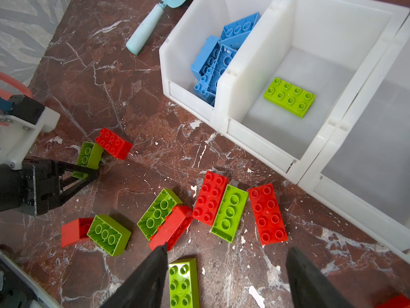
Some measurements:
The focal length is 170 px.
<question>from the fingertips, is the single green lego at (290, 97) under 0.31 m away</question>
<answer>Yes</answer>
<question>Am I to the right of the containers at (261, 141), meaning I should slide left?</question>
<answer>No</answer>
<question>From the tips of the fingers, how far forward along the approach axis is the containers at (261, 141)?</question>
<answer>12.9 cm</answer>
